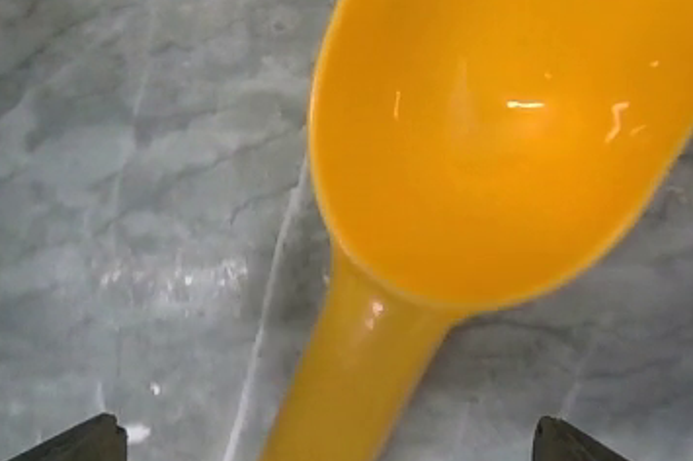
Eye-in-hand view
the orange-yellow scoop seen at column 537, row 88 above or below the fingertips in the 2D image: above
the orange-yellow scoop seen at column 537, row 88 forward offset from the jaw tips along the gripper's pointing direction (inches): 1.5
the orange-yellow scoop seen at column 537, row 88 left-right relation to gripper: right
